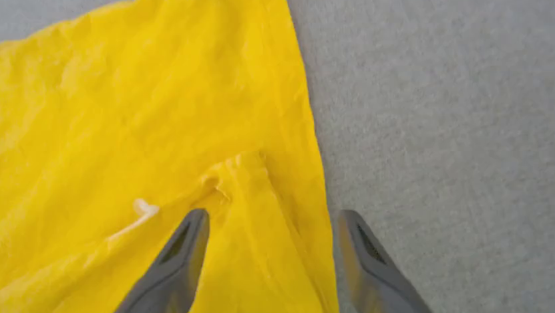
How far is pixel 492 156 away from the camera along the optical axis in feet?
0.475

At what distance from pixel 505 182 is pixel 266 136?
0.357ft

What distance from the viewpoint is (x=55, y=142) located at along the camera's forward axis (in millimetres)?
185

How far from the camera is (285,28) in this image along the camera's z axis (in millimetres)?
181

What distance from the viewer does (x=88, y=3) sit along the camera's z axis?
0.234m

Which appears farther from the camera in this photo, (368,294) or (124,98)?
(124,98)

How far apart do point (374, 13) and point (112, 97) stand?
5.93 inches

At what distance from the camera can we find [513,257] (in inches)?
5.23

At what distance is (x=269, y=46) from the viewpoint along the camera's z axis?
0.178 meters

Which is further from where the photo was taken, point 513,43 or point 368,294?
point 513,43

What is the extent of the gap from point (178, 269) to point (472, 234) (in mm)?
122

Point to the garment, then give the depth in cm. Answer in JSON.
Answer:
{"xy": [83, 124], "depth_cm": 18.3}

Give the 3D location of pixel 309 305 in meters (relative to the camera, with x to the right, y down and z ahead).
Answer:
(0.013, 0.061, 0.131)

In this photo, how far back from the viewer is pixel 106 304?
15.1cm

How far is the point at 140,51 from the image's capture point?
0.192 meters

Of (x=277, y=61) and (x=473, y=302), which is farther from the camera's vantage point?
(x=277, y=61)

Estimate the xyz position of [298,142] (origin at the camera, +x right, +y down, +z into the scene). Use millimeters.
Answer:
(10, -7, 161)
